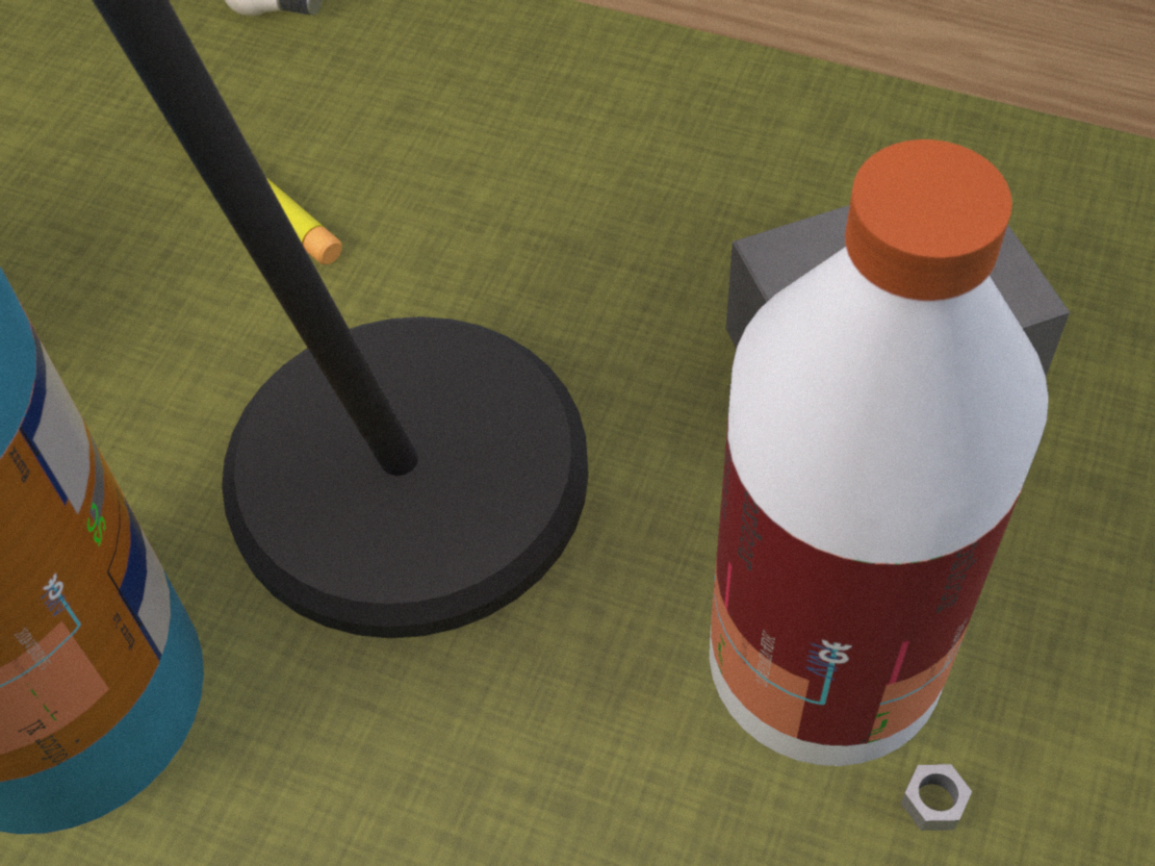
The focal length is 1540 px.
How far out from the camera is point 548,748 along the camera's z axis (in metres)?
0.448

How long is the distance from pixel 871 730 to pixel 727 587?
62 mm

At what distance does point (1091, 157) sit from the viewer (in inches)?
22.36

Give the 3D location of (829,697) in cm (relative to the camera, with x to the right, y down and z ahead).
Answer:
(6.6, 6.9, 40.3)

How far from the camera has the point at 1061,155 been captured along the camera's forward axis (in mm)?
569

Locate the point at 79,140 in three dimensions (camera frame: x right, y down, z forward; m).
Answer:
(-0.191, -0.112, 0.591)

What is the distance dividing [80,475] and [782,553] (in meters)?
0.165

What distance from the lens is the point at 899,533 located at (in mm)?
331

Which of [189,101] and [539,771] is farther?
[539,771]

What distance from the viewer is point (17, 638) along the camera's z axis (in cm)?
35.9

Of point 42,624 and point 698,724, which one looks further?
point 698,724

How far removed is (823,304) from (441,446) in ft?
0.639

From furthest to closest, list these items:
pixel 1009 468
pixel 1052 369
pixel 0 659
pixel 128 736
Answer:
pixel 1052 369 → pixel 128 736 → pixel 0 659 → pixel 1009 468

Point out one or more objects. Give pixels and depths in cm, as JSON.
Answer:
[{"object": "bottle", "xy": [872, 464], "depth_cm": 32.0}]

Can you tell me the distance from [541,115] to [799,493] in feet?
0.976

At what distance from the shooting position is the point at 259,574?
468mm

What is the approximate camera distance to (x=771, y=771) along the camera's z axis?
1.449 ft

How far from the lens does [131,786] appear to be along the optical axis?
17.28 inches
